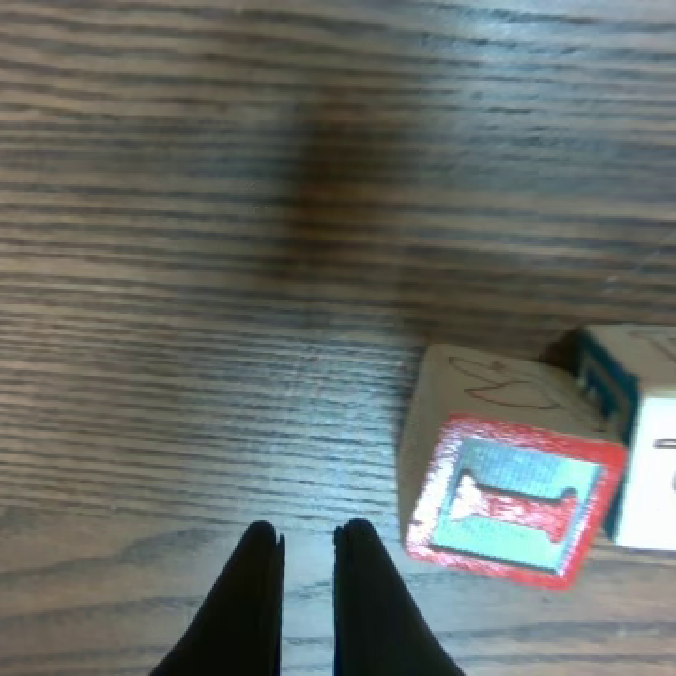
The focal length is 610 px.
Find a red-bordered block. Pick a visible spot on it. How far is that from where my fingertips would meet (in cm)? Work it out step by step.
Where the fingertips would meet: at (295, 555), depth ≈ 9.5 cm
Red-bordered block: at (521, 481), depth ≈ 9.6 cm
Ahead = object depth − fingertip depth = 9.6 − 9.5 = 0.1 cm
Right of the fingertips ≈ 3.6 cm
Down from the fingertips ≈ -1.1 cm
Total distance = √(ahead² + right² + down²) = √(0.1² + 3.6² + (-1.1)²) = 3.8 cm
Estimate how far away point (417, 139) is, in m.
0.109
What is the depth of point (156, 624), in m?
0.157
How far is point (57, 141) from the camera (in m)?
0.117
